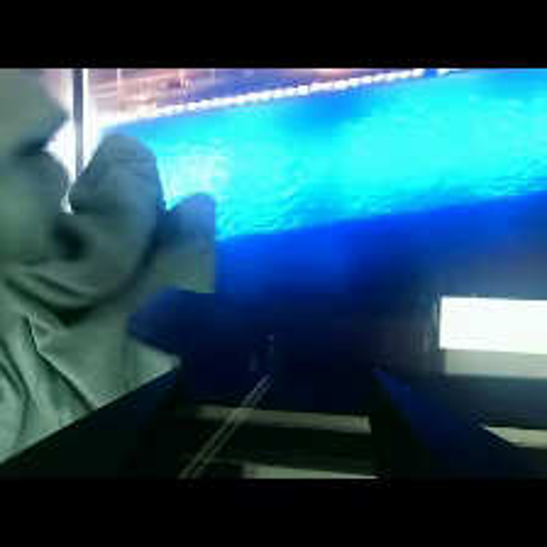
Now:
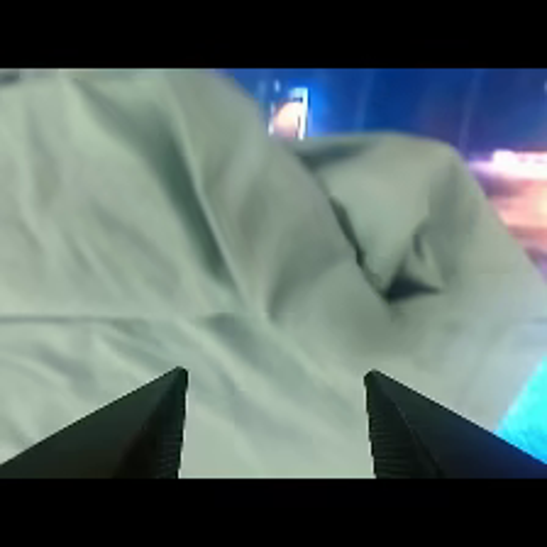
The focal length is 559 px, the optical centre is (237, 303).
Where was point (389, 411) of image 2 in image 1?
on the gripper
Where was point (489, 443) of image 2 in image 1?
on the gripper
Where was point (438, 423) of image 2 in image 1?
on the gripper
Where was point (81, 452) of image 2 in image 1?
on the gripper
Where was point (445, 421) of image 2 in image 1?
on the gripper
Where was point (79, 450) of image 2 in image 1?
on the gripper
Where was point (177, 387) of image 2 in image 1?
on the gripper
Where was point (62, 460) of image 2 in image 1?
on the gripper
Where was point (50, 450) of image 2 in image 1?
on the gripper
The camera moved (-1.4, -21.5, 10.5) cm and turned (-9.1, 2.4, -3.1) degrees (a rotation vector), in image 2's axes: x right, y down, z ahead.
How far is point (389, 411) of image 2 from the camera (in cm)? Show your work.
Match in image 1: it moves with the camera, so can't triangulate
Estimated depth ≈ 14.6 cm
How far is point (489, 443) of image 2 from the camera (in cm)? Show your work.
Match in image 1: it moves with the camera, so can't triangulate
Estimated depth ≈ 11.5 cm
